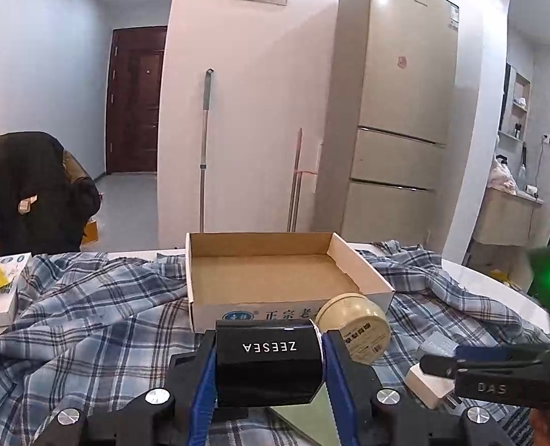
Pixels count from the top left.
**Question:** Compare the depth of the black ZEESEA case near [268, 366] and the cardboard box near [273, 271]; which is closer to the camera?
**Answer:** The black ZEESEA case.

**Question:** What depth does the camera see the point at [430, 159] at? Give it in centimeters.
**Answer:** 139.4 cm.

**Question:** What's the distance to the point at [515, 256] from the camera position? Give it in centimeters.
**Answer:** 215.0 cm.

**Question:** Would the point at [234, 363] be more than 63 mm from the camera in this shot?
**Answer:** Yes.

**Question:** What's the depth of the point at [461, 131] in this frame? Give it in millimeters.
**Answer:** 1541 mm.

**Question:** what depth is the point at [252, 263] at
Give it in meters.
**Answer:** 0.454 m.

